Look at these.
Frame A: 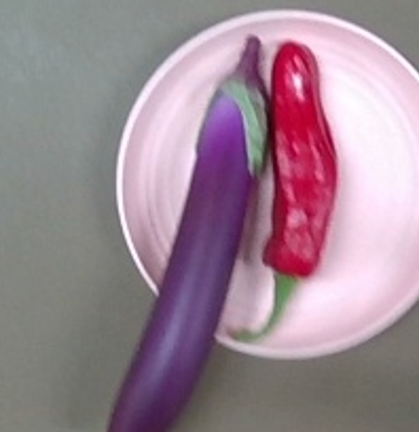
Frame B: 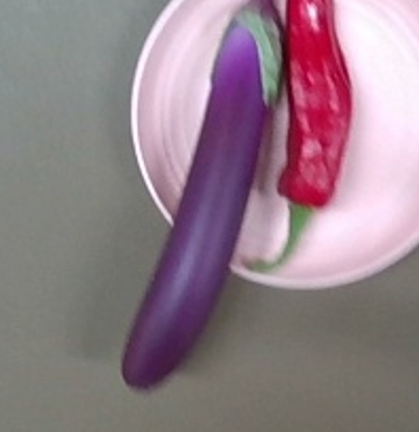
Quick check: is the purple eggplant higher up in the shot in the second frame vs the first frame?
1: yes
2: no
1: yes
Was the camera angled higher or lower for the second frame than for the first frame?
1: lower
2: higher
1: lower
